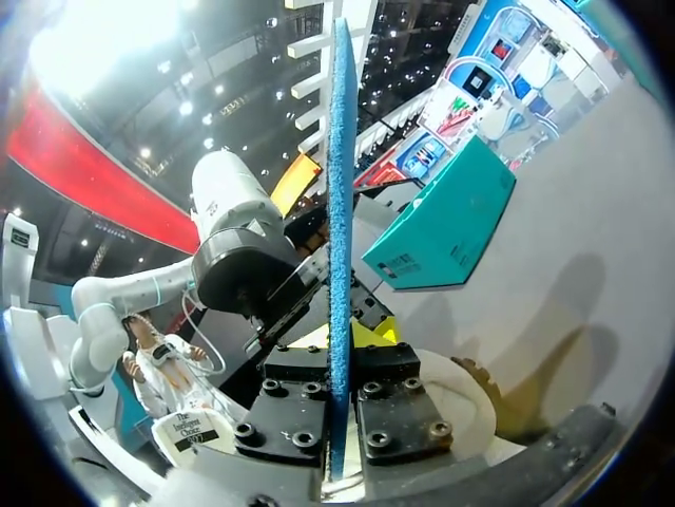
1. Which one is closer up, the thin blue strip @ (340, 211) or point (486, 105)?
The thin blue strip @ (340, 211).
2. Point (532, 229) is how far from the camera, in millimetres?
225 mm.
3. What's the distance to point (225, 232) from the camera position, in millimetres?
145 mm.
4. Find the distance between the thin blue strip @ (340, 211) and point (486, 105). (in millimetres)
6667 mm.
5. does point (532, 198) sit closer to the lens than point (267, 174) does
Yes.
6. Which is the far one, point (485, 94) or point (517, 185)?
Point (485, 94).
